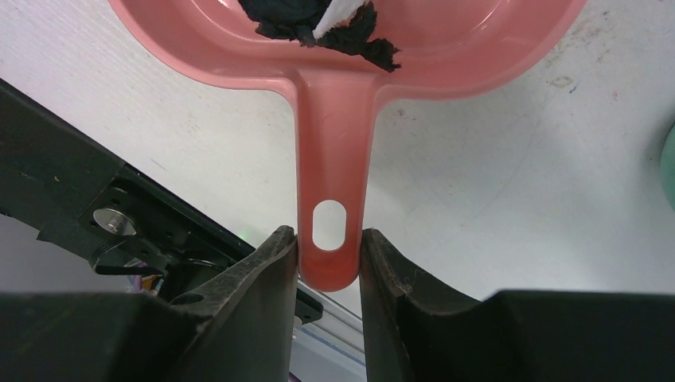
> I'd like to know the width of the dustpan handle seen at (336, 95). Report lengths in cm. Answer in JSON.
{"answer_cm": 2.4}
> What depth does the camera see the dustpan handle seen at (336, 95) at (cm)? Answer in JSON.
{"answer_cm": 11.2}
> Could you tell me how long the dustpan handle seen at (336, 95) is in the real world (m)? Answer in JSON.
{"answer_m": 0.080}
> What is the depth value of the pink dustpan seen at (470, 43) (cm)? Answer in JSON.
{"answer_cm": 12.6}
